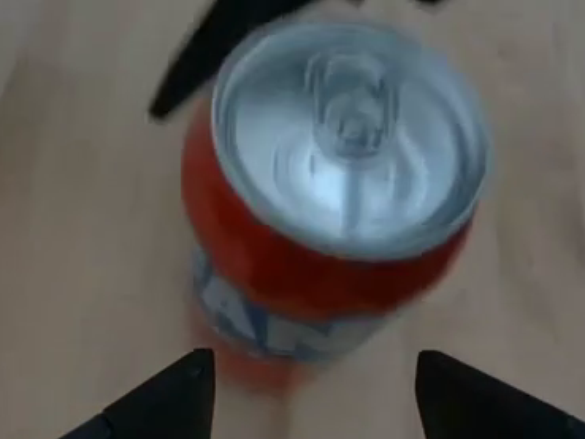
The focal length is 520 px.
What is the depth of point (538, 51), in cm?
29.4
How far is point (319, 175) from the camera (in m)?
0.11
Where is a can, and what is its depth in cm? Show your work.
Position in the image: (335, 156)
Opposite edges: (183, 190), (479, 190)
Apparent size = 479 - 183 = 296 px
Physical size ≈ 6.5 cm
Distance from the camera = focal length * physical size / apparent size = 520 * 6.5 / 296 = 11.4 cm
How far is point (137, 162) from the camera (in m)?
0.23
